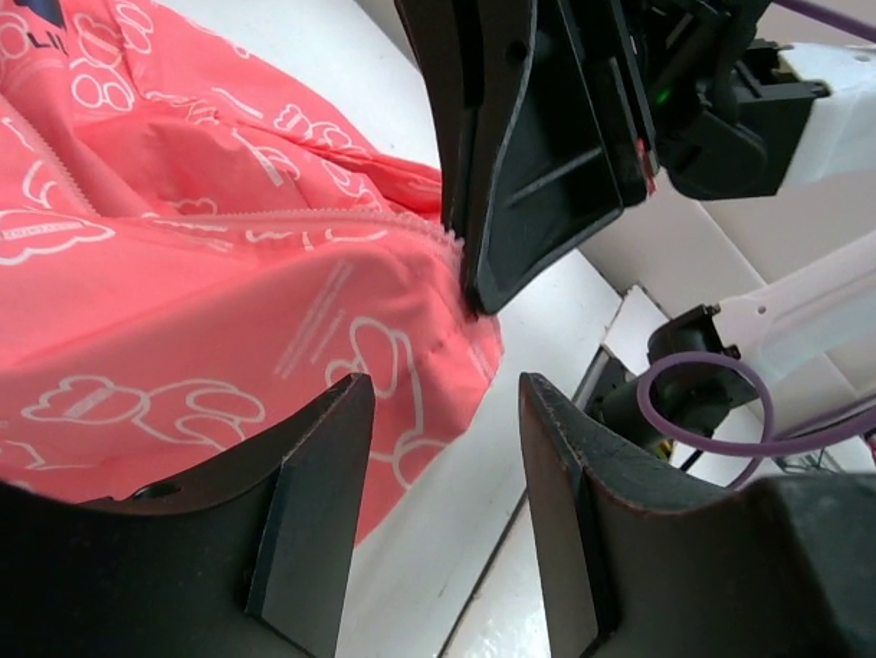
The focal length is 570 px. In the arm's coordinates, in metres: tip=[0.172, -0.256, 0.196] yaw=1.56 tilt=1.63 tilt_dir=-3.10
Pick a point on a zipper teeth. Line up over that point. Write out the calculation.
Zipper teeth: at (52, 154)
Spot straight below the gripper: (389, 427)
Gap right in the image: about -0.143 m
Gap up in the image: about 0.152 m
Image right, in the arm's axes = (cos(yaw), sin(yaw)) = (cos(1.56), sin(1.56)) = (0.011, 1.000)
Image up, in the arm's axes = (-sin(yaw), cos(yaw)) = (-1.000, 0.011)
Move = gap right * image right + gap up * image up = -0.143 * (0.011, 1.000) + 0.152 * (-1.000, 0.011) = (-0.154, -0.141) m
Target = tip + move = (0.172, -0.256) + (-0.154, -0.141) = (0.018, -0.397) m
Distance to move = sqrt((-0.154)^2 + (-0.141)^2) = 0.209 m
Lined up before moving (within 0.02 m)? 0.209 >= 0.02, so no
